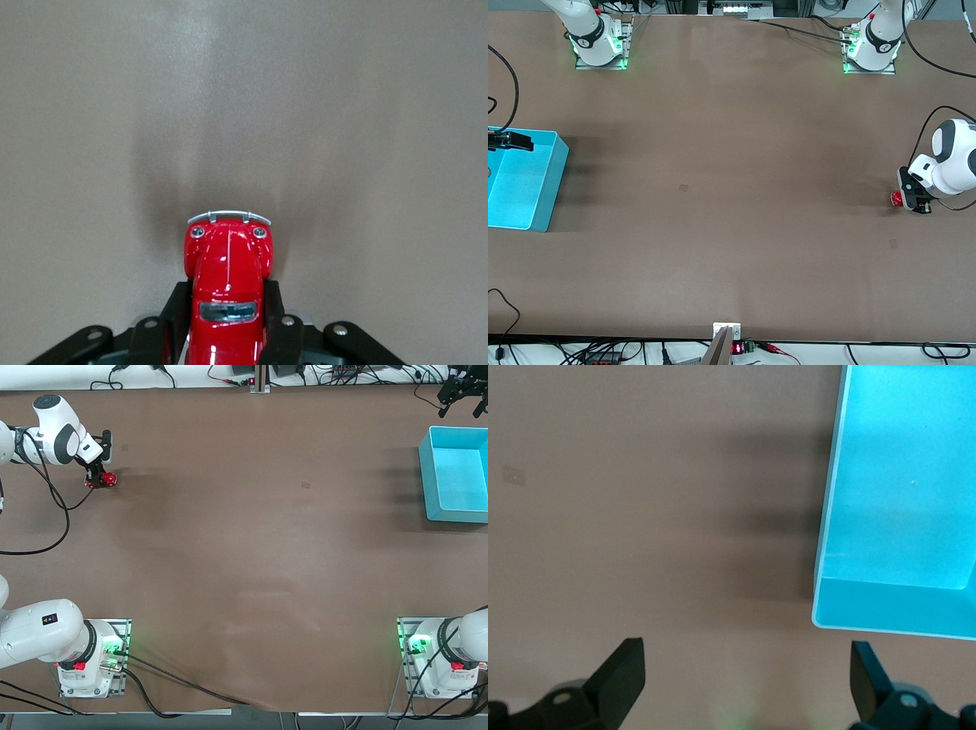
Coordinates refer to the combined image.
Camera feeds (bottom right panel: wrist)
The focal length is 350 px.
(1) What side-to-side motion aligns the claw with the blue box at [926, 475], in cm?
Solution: 20.8 cm right
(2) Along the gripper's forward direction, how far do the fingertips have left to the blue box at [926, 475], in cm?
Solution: 29.1 cm
